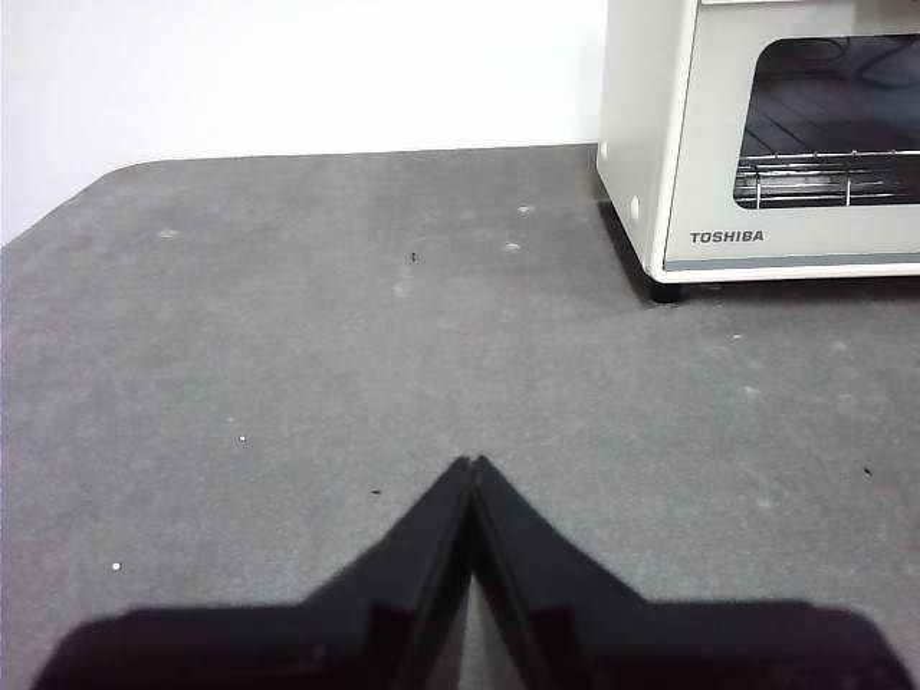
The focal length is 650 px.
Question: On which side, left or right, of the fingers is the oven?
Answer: right

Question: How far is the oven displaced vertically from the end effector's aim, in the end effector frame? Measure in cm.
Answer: 4.5 up

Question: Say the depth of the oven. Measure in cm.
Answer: 35.3

